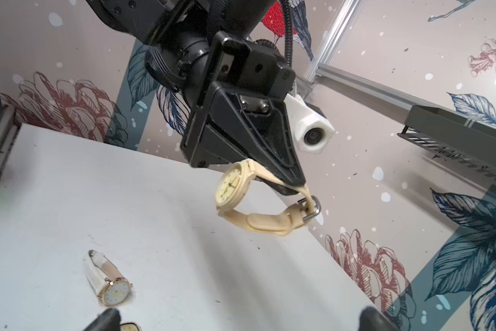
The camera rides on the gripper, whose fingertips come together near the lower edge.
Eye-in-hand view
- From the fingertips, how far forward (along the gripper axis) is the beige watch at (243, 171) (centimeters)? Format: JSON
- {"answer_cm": 8.7}
